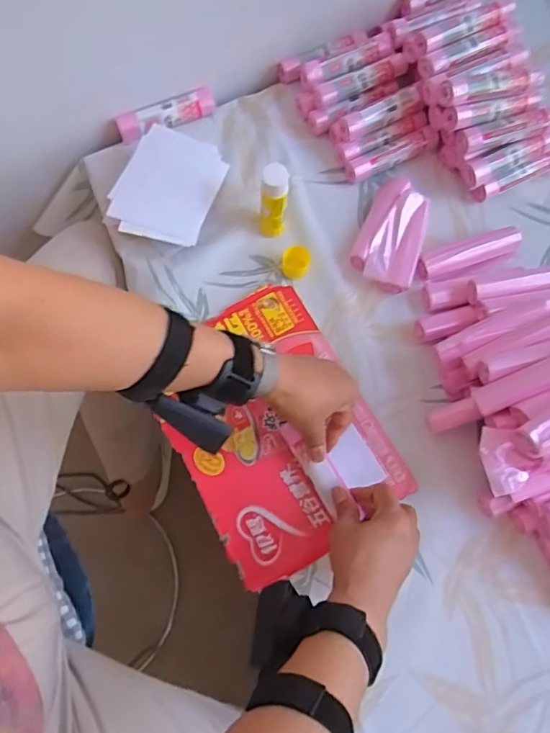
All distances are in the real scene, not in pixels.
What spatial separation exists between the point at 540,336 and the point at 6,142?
0.607 m

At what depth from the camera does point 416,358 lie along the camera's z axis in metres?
0.600

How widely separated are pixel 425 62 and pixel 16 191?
509 mm

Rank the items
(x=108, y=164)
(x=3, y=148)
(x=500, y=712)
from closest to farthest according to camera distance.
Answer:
(x=500, y=712) → (x=3, y=148) → (x=108, y=164)

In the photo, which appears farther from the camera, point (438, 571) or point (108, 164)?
point (108, 164)

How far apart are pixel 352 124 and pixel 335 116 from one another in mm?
36

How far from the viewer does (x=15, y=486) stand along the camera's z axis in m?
0.513

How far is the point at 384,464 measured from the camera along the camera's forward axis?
576mm

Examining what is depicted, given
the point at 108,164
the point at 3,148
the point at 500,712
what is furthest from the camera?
the point at 108,164

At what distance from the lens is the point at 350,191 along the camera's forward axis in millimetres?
661

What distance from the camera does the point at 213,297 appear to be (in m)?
0.617

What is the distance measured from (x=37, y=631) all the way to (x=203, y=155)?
487 millimetres

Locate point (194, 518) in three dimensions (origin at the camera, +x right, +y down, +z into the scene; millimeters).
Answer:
(-155, 290, 1036)

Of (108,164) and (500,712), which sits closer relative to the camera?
(500,712)

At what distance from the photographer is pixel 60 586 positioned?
1.845ft

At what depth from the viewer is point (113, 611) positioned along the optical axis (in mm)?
957

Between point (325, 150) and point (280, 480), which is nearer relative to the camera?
point (280, 480)

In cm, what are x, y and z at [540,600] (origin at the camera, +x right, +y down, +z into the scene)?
(27.0, 23.9, 55.1)

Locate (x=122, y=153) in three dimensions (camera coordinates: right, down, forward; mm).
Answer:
(-188, -262, 665)

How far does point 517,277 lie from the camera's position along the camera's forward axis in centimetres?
59.8

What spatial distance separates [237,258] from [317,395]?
0.235 metres

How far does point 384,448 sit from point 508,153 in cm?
37.6

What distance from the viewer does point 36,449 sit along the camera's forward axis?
52.6 centimetres
